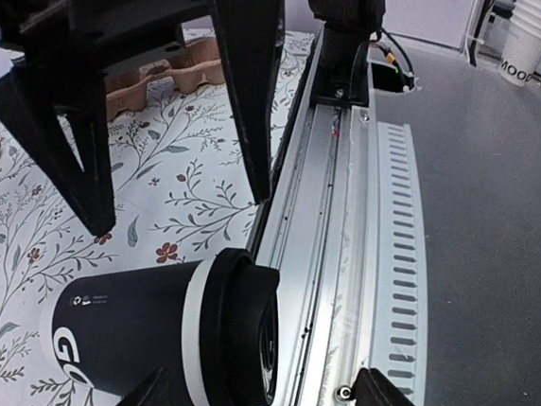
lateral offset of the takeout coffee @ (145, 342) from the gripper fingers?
Roughly 5.0 cm left.
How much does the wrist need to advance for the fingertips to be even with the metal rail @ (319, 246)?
Close to 14.5 cm.
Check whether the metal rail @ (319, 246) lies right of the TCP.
Yes.
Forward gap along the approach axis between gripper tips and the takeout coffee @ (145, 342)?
Roughly 2.7 cm ahead of the tips.
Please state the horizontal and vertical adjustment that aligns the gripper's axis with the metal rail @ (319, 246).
You'd move 4.0 cm right and 3.2 cm down.
